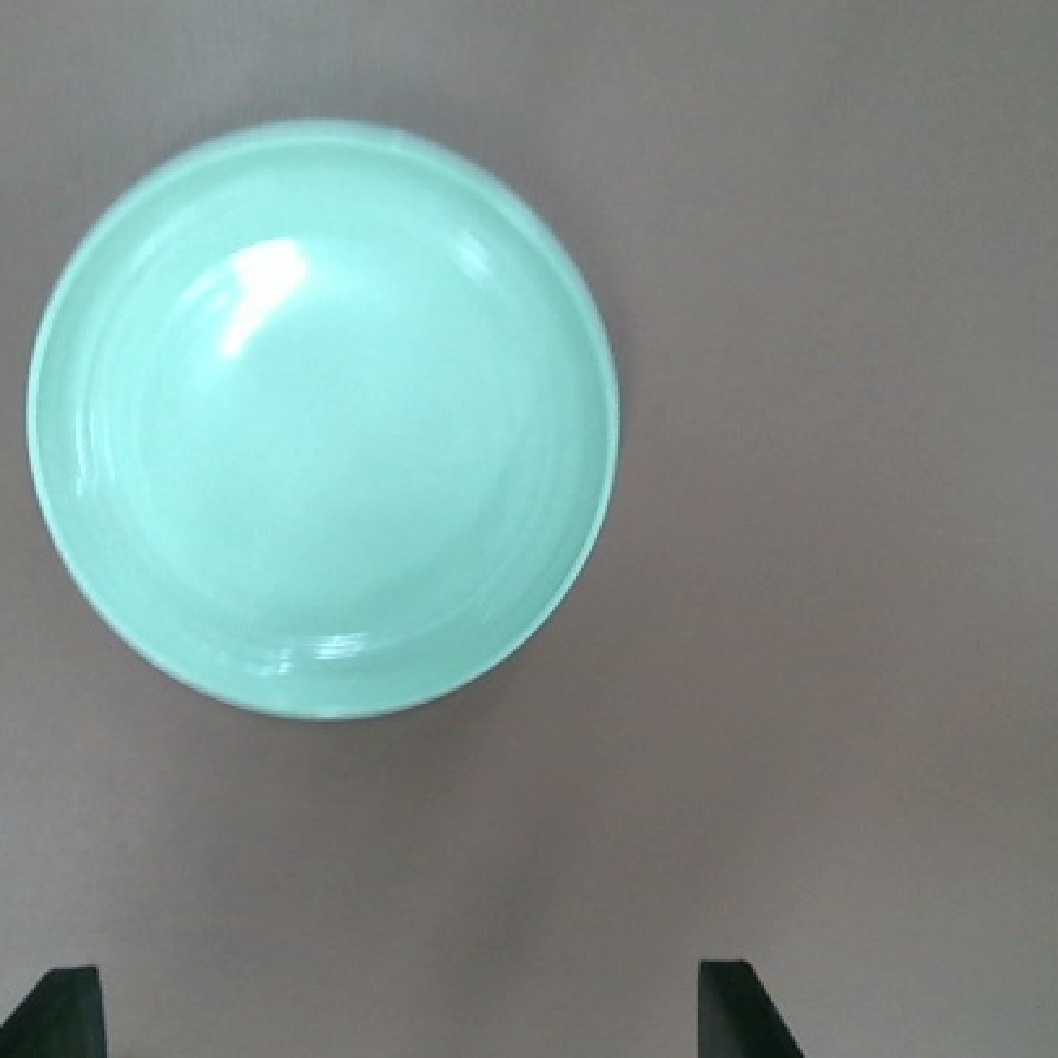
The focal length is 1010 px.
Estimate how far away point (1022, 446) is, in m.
0.402
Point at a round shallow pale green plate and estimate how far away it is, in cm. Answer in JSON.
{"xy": [324, 386], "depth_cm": 35.7}
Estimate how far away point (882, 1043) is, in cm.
48.4
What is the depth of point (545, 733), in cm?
41.1
